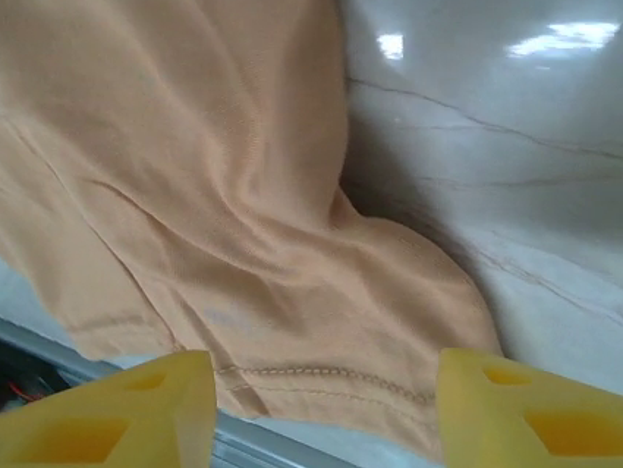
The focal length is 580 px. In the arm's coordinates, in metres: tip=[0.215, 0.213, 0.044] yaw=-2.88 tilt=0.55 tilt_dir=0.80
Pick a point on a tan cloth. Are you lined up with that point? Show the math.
Tan cloth: at (97, 63)
Spot straight below the gripper: (396, 244)
Error right in the picture ≈ -0.068 m
Error up in the picture ≈ 0.023 m
Picture right, in the arm's axes = (cos(yaw), sin(yaw)) = (cos(-2.88), sin(-2.88)) = (-0.966, -0.259)
Picture up, in the arm's axes = (-sin(yaw), cos(yaw)) = (0.259, -0.966)
Move = error right × picture right + error up × picture up = -0.068 × (-0.966, -0.259) + 0.023 × (0.259, -0.966) = (0.072, -0.005) m
New position = tip + move = (0.215, 0.213) + (0.072, -0.005) = (0.287, 0.208) m
Length of the move = √(0.072² + (-0.005)²) = 0.072 m
Lined up (within 0.02 m)? 0.072 ≥ 0.02, so no
